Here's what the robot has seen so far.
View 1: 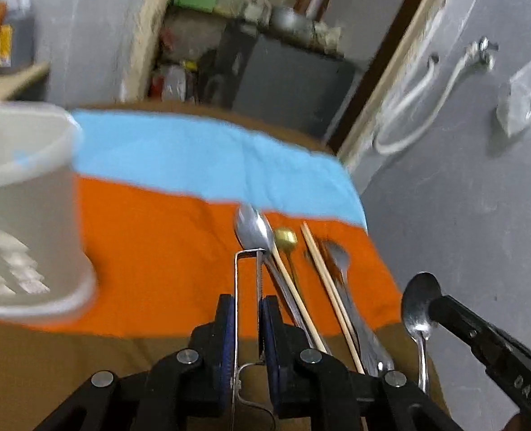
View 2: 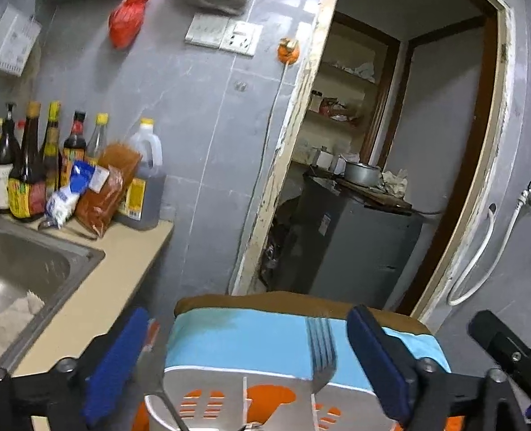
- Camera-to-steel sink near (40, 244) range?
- 41.6 centimetres
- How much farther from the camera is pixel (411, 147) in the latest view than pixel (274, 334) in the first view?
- 140.8 centimetres
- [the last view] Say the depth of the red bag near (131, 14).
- 45.9 centimetres
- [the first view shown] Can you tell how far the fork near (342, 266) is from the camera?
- 28.6 centimetres
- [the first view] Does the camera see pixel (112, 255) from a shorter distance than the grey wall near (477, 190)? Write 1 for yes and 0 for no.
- 1
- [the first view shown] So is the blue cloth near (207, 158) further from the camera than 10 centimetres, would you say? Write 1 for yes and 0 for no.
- 1
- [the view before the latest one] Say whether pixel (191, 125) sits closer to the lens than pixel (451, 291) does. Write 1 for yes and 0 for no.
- 1
